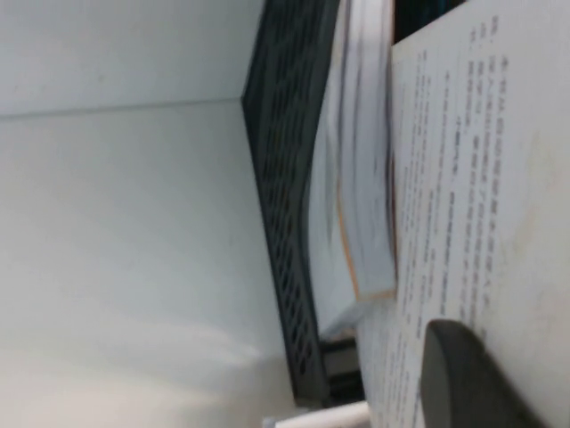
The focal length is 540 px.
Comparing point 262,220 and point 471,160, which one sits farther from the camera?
point 262,220

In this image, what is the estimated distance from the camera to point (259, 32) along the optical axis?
42.6 cm

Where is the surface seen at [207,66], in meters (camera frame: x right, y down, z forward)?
(-0.063, -0.132, 0.459)

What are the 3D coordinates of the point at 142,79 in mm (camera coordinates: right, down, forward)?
(-117, -119, 454)

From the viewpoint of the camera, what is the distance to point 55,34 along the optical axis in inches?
15.02

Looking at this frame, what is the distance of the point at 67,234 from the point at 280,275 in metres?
0.180

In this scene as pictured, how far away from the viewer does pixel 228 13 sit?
0.401m

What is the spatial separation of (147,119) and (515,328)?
0.455 metres

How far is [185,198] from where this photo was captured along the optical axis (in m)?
0.484

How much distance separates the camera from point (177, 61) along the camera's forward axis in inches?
17.47

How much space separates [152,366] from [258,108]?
9.06 inches

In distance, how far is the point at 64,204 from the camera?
0.458 meters

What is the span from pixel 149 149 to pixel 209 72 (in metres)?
0.089

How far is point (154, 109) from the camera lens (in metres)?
0.503

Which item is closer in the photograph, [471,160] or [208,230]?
[471,160]

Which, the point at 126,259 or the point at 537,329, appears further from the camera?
the point at 126,259

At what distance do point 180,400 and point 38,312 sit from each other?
0.131m

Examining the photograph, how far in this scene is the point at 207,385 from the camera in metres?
0.437

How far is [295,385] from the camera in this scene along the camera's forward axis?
439 mm

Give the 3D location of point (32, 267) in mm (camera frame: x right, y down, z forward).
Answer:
(-200, 38, 436)

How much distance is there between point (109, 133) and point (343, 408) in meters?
0.309
